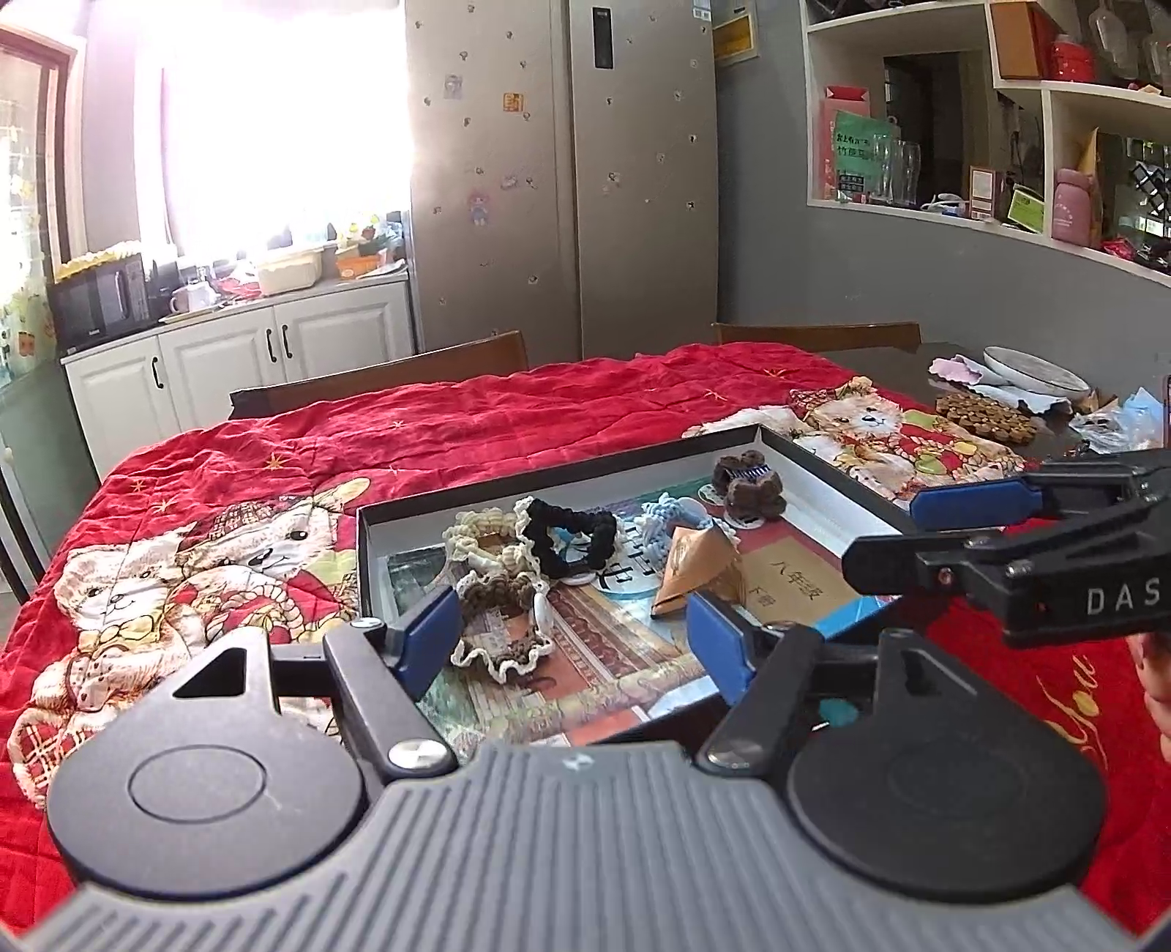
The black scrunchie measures 54mm across.
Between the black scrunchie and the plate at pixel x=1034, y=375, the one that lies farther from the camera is the plate.
